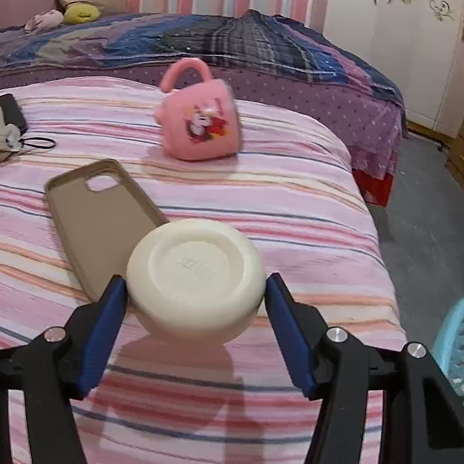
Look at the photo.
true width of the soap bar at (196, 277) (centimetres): 5.5
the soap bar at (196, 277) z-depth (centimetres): 10.7
